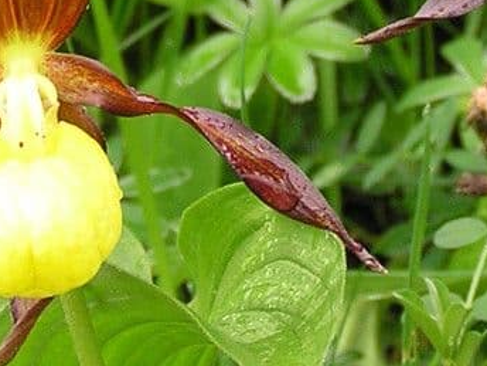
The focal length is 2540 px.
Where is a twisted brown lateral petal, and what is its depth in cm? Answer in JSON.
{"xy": [214, 131], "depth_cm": 32.5}
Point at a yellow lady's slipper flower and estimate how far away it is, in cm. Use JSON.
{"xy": [27, 105], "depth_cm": 32.7}
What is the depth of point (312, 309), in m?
0.357
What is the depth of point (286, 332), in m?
0.353
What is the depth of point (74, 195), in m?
0.317
